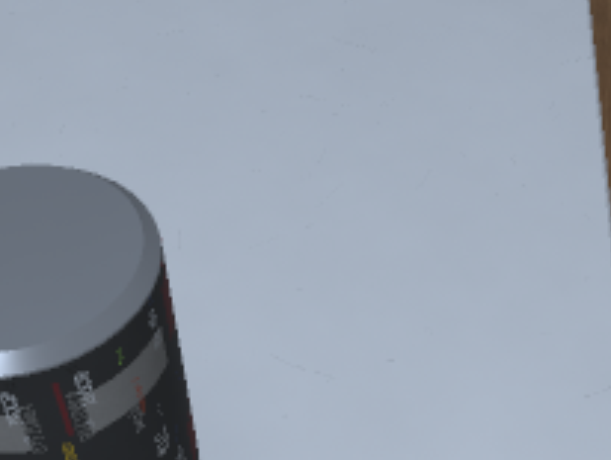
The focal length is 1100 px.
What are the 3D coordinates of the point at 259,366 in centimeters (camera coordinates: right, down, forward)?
(-1.6, 4.9, 39.7)

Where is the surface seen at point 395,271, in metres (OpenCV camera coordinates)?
(0.035, 0.016, 0.427)

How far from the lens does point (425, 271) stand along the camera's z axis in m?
0.427

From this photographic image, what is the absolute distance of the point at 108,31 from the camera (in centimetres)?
54.4

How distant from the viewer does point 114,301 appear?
0.274 metres

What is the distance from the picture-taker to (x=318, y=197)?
458 mm

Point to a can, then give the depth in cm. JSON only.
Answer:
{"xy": [40, 366], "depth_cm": 26.5}

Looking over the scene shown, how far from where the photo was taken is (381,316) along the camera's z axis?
16.21 inches

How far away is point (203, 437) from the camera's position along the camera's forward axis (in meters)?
0.376

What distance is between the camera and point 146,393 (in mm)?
298

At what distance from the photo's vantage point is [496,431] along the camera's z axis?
0.373 m
